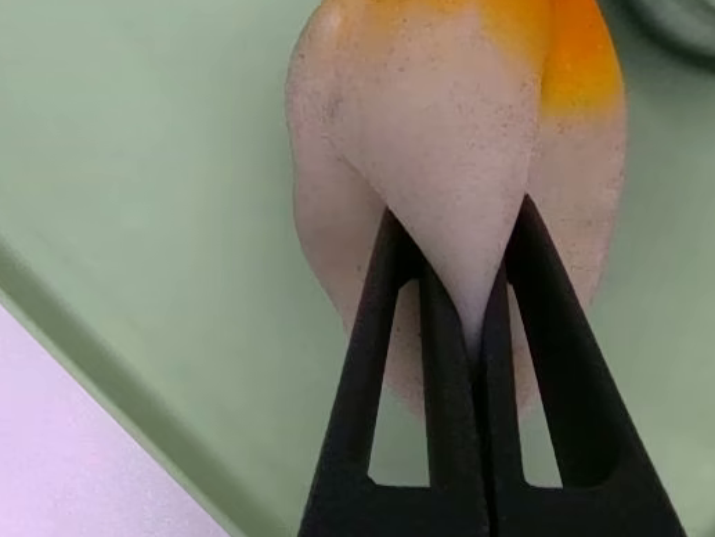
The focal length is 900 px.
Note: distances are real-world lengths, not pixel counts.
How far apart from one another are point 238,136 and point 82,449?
0.304ft

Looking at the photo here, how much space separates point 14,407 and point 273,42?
120 mm

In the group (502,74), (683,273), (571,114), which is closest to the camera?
(502,74)

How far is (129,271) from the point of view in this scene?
0.239 metres

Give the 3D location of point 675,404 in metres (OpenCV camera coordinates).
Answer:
(0.079, 0.034, 0.221)

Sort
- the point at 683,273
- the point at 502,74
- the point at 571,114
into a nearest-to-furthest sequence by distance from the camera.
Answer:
1. the point at 502,74
2. the point at 571,114
3. the point at 683,273

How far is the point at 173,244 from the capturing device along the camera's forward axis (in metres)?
0.237

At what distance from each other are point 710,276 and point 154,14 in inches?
6.27

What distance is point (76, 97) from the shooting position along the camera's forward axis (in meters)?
0.241

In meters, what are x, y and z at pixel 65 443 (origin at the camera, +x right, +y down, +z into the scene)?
(-0.078, 0.046, 0.241)

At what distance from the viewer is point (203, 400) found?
236 millimetres

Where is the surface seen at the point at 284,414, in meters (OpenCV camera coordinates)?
(-0.019, 0.038, 0.233)

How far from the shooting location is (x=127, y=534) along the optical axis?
9.37 inches

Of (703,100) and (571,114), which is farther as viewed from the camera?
(703,100)

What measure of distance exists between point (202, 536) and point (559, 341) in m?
0.164

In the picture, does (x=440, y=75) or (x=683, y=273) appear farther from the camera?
(x=683, y=273)

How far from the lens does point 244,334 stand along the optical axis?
0.235 m

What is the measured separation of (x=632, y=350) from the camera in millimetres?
223

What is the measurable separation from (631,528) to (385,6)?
2.74 inches

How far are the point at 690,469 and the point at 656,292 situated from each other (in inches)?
1.74

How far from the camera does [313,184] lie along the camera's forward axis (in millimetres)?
132

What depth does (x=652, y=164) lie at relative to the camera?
0.223 meters

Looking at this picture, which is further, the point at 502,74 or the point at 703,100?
the point at 703,100
